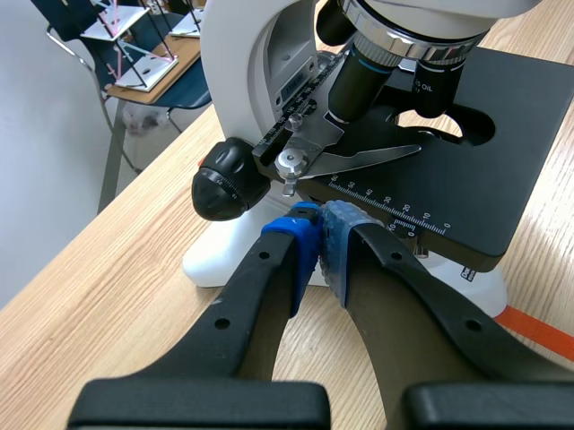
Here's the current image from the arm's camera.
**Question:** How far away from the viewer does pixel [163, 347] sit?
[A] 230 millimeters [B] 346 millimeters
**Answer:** [B]

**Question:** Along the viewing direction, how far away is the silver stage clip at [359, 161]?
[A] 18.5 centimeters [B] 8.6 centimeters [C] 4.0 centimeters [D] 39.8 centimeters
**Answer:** [A]

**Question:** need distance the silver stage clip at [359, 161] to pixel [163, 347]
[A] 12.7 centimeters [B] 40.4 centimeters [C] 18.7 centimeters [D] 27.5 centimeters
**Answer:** [D]

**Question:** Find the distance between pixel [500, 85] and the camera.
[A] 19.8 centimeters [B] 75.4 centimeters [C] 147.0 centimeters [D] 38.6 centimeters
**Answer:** [A]

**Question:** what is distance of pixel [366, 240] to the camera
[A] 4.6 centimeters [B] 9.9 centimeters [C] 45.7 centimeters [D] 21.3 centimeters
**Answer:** [B]

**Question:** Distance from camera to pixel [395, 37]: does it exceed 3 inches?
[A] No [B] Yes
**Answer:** [B]

